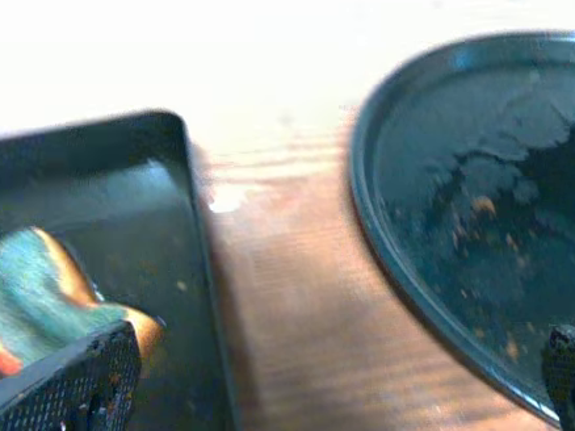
L/R offset from the fingertips to the rectangular tray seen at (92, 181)	Left: 16.2 cm
the rectangular tray depth from viewpoint	27.7 cm
